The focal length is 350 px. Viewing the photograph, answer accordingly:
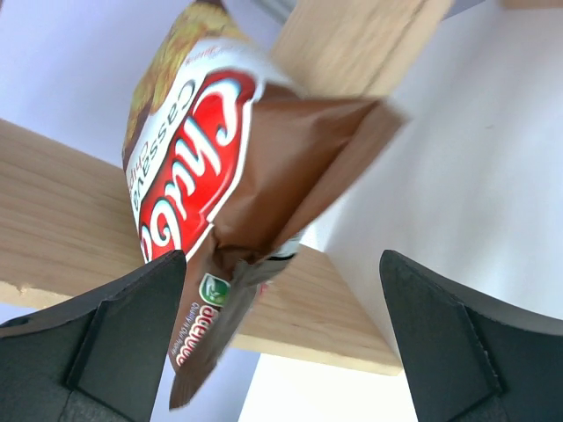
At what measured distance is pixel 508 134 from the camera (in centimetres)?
34.0

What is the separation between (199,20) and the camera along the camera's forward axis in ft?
0.771

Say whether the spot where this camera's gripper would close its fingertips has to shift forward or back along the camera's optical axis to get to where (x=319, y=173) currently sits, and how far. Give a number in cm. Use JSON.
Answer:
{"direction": "back", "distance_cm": 2.1}

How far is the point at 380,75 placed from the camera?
18.1 cm

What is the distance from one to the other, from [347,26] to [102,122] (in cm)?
35.6

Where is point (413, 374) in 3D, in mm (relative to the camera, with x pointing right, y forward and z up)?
(43, 113, -53)

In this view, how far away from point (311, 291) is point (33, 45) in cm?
43.3

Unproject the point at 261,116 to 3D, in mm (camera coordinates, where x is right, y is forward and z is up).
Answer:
(-9, 132, 38)

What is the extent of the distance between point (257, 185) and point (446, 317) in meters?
0.082

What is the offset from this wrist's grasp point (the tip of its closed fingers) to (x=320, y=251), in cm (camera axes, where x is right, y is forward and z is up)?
(5.4, 36.0, -3.5)

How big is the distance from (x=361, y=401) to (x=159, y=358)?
1.007 ft

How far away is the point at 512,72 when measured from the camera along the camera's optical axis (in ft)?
1.189

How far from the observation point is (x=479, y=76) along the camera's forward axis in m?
0.394

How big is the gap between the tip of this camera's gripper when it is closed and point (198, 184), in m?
0.052

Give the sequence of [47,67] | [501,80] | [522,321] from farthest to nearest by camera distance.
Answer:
[47,67]
[501,80]
[522,321]

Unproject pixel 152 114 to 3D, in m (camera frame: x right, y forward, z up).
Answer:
(-0.083, 0.216, 0.063)

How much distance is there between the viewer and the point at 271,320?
0.276 meters

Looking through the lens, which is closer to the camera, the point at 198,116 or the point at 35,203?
the point at 198,116

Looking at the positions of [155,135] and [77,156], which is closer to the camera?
[155,135]

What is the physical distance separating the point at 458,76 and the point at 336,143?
0.386 m

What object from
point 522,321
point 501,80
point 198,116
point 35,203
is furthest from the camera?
point 501,80

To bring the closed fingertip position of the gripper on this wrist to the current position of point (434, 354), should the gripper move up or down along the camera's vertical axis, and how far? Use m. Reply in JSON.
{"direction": "down", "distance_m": 0.021}

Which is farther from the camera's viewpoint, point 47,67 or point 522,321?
point 47,67

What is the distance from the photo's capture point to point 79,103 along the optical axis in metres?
0.431

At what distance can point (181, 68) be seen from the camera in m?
0.196

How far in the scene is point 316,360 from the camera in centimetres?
28.4
